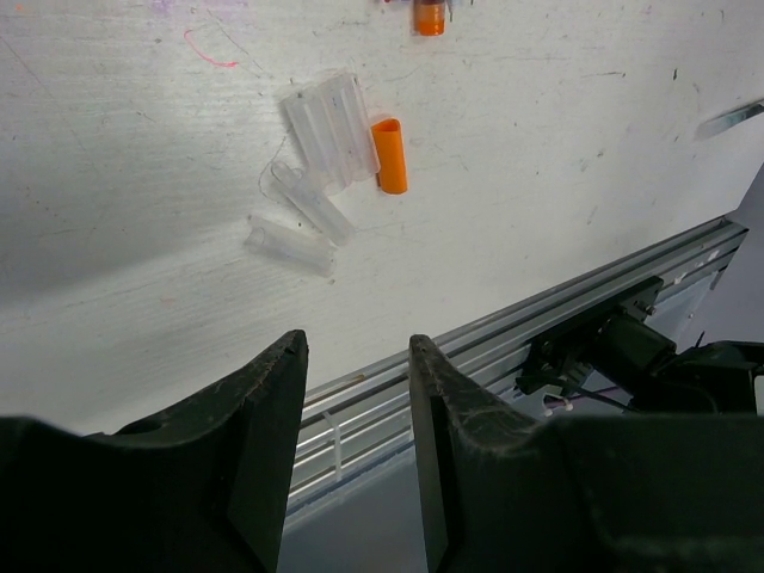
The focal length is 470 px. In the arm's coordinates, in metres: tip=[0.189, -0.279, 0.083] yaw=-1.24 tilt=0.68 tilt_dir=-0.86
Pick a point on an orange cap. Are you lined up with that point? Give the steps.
Orange cap: at (388, 137)
Spot straight below the gripper: (261, 250)
Offset right in the picture ≈ 0.056 m
Offset up in the picture ≈ 0.038 m
Picture right, in the arm's axes = (cos(yaw), sin(yaw)) = (cos(-1.24), sin(-1.24)) = (0.325, -0.946)
Picture up, in the arm's axes = (-sin(yaw), cos(yaw)) = (0.946, 0.325)
Move = offset right · picture right + offset up · picture up = 0.056 · (0.325, -0.946) + 0.038 · (0.946, 0.325) = (0.054, -0.041) m
Goal = tip + move = (0.189, -0.279) + (0.054, -0.041) = (0.243, -0.320) m
Length of the move = √(0.054² + (-0.041)²) = 0.068 m
Lined up (within 0.02 m)? 0.068 ≥ 0.02, so no
